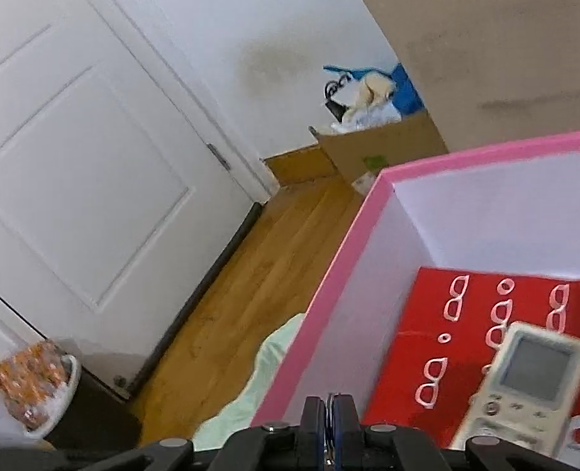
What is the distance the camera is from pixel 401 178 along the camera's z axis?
0.303m

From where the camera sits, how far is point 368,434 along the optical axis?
93 mm

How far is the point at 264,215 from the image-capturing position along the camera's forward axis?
1547 millimetres

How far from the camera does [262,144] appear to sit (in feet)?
5.078

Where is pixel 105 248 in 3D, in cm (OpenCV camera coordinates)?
(-51.2, 2.3, 122.9)

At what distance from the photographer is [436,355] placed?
0.884 ft

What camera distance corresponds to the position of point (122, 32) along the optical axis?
1.286m

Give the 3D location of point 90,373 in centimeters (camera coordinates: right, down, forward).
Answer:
(-54.2, 35.3, 113.9)

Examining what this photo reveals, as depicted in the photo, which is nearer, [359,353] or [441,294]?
[359,353]

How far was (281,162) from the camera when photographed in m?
1.558

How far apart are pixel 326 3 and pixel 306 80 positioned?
0.261 m

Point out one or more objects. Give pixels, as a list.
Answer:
- small metal ring (330, 408)

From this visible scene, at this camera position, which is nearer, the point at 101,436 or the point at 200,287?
the point at 101,436

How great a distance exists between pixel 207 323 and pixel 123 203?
419 millimetres

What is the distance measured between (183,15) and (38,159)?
583 millimetres

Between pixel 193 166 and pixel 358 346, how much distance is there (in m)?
1.258

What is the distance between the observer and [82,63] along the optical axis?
120.0 centimetres

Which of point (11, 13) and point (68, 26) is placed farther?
point (68, 26)
